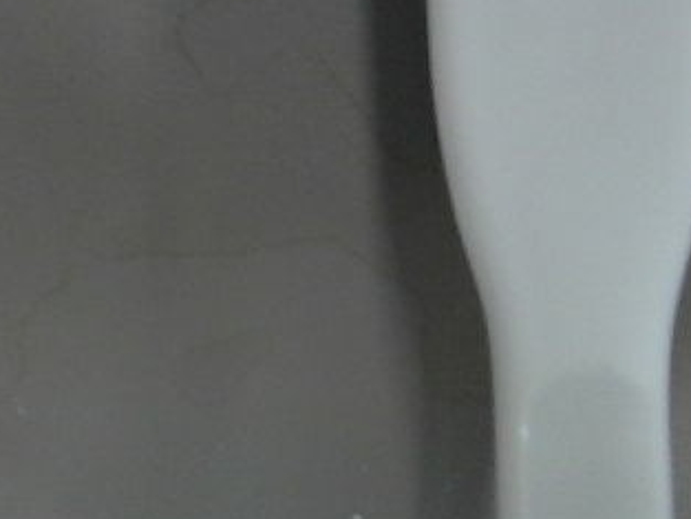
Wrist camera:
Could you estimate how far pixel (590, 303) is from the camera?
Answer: Around 136 mm.
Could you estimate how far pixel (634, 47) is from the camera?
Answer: Around 129 mm.
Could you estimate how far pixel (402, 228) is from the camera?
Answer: Around 195 mm.
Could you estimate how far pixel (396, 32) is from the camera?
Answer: Around 185 mm.
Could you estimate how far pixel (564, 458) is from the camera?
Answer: Around 140 mm.
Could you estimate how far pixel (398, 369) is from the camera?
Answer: Around 202 mm.
